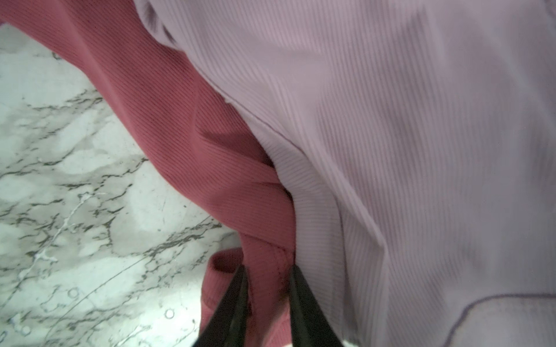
If the pale lilac-pink ribbed cloth at column 391, row 120 slid sideways at a constant speed, which way, right or left, would get it out of the photo sooner?
a: left b: right
b
Is the pale lilac-pink ribbed cloth at column 391, row 120 closer to the image's left edge than to its right edge?
a: yes b: no
b
